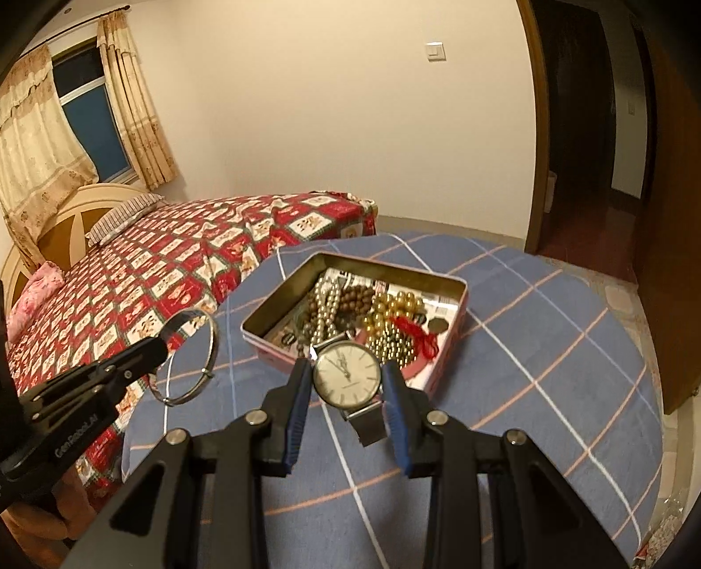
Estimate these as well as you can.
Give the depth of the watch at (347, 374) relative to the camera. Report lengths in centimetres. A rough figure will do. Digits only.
11
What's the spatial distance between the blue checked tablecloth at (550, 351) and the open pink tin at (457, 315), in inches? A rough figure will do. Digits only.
4
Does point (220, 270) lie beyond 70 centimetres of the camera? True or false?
false
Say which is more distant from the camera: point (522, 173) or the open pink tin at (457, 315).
point (522, 173)
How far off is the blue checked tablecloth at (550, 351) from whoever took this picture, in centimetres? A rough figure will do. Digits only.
21
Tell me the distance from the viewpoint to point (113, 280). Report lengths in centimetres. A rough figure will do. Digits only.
62
